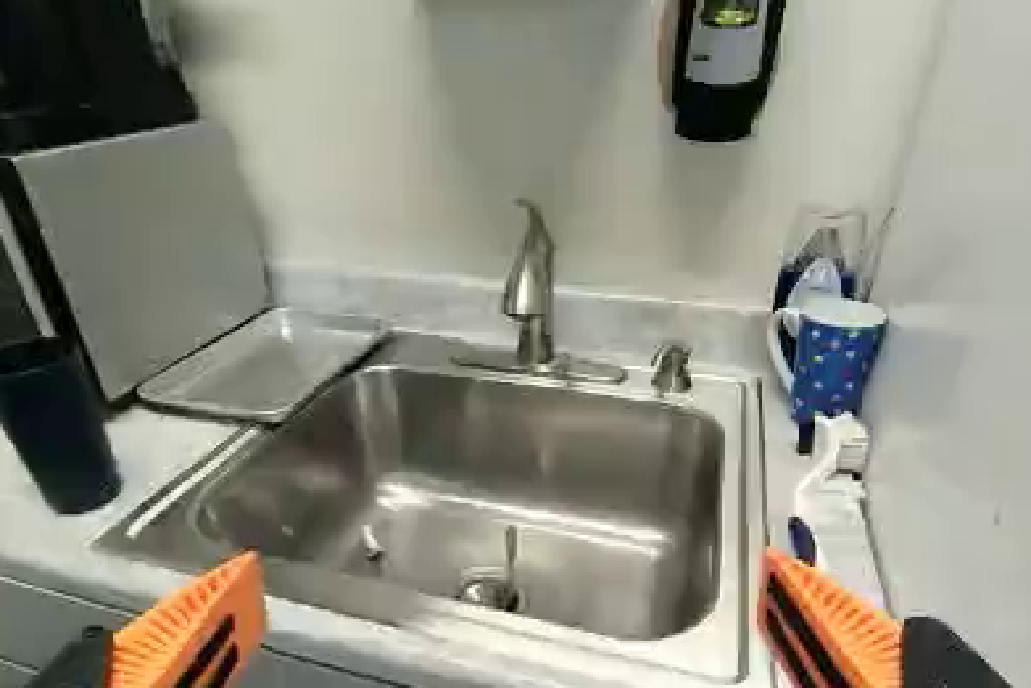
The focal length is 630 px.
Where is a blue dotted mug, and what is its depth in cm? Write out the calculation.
Location: (837, 330)
Opposite edges: (819, 295), (844, 408)
Size in pixels = √((844 − 819)² + (408 − 295)²) = 116 px
Physical size ≈ 13.1 cm
Distance = focal length × physical size ÷ size in pixels = 630 × 13.1 ÷ 116 = 71.1 cm
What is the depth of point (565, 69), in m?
0.783
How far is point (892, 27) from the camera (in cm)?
66.6
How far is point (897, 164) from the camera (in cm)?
71.1
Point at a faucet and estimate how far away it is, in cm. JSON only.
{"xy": [673, 357], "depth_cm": 85.4}
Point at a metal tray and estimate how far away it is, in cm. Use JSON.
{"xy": [257, 372], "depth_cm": 88.1}
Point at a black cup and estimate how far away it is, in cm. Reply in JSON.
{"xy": [35, 383], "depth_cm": 54.9}
